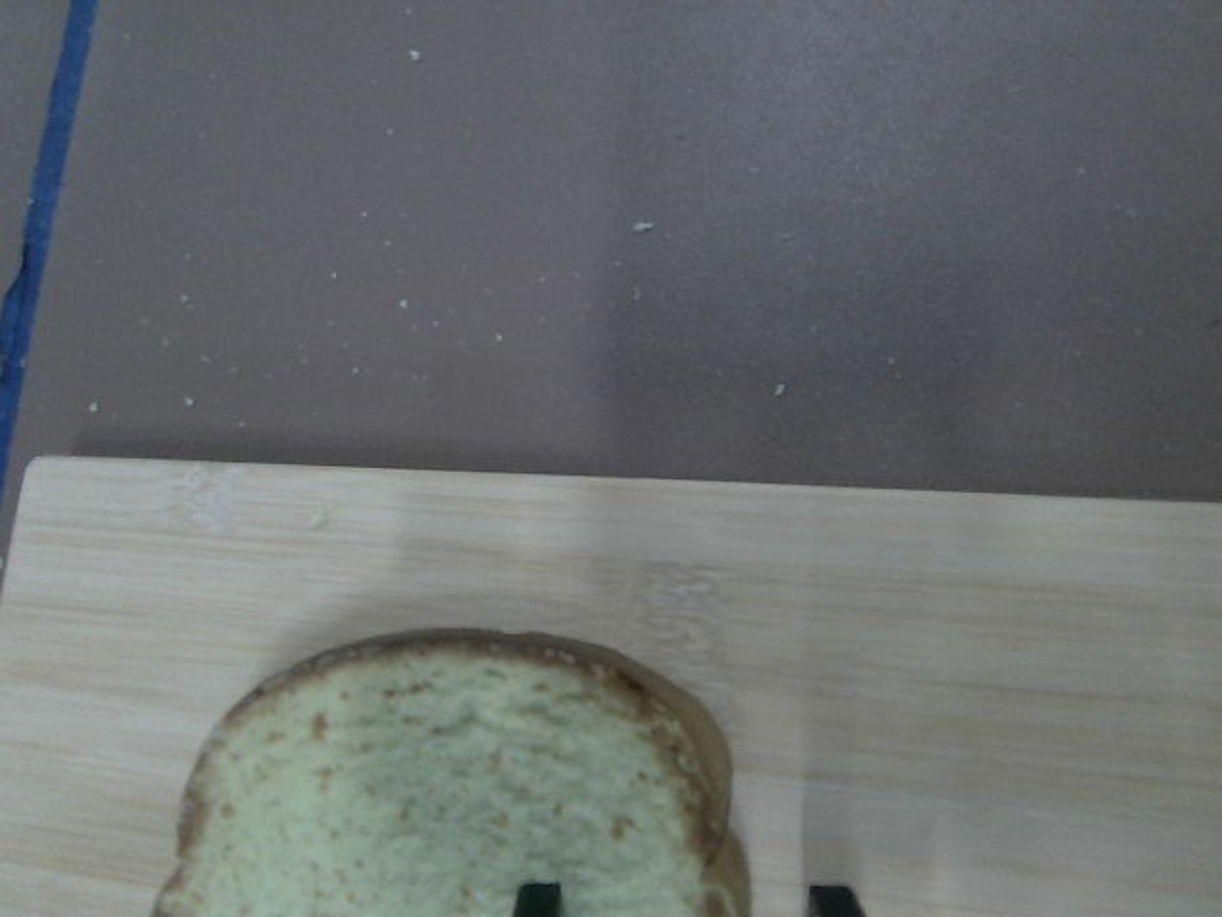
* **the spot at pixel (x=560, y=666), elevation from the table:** 4 centimeters.
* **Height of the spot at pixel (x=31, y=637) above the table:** 2 centimeters.
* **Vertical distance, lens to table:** 19 centimeters.
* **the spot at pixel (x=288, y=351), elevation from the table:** 0 centimeters.
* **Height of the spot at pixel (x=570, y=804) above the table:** 4 centimeters.
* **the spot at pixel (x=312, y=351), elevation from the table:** 0 centimeters.
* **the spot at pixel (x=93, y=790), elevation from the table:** 2 centimeters.
